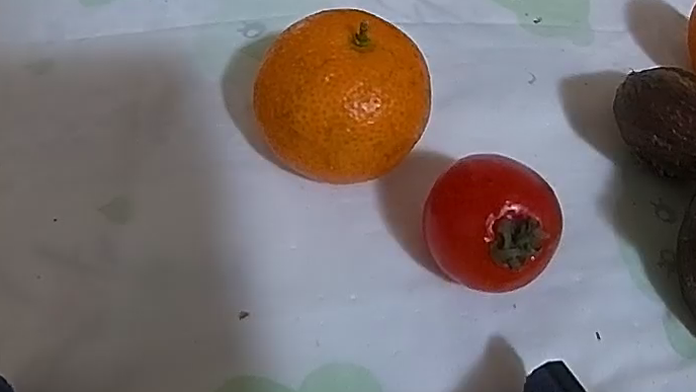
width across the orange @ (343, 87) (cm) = 4
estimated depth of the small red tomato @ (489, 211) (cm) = 11
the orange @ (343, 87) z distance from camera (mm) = 123
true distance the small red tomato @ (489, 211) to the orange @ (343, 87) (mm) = 38
